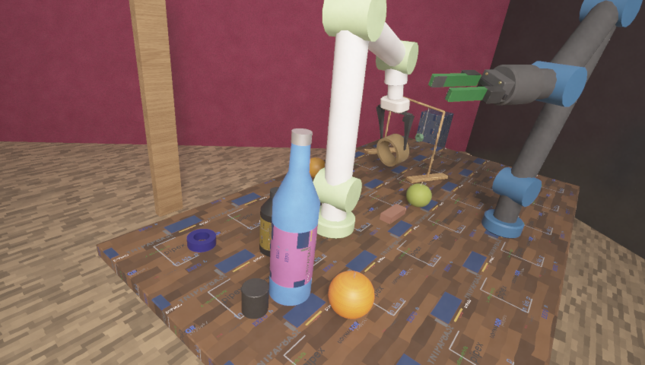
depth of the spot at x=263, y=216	666 mm.
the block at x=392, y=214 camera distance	876 mm.
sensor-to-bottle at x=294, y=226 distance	515 mm.
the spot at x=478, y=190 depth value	1119 mm.
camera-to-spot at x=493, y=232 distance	867 mm.
